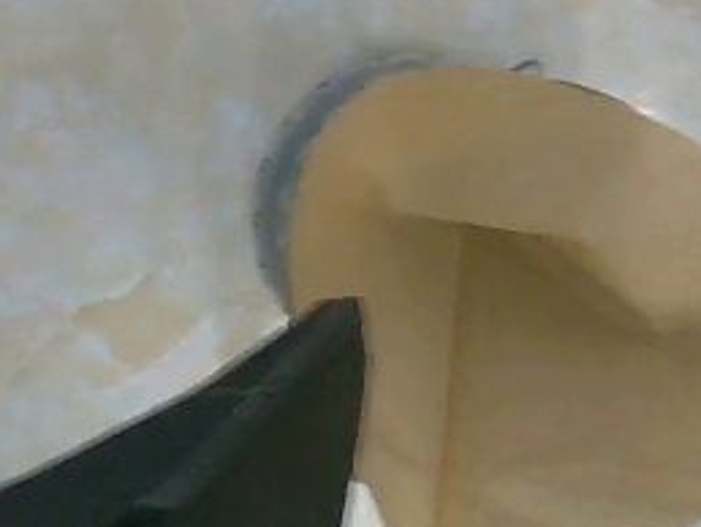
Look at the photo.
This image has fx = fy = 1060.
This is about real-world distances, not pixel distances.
distance between the point at [153, 406] and the point at [536, 411] - 21cm
the point at [536, 411] distance from lens - 21cm
less depth (the point at [224, 226] vs the point at [463, 468]) - The point at [463, 468]
which farther the point at [205, 39] vs the point at [338, 324] - The point at [205, 39]
sensor-to-point at [414, 514] distance - 21cm
depth to the point at [153, 406] - 39cm
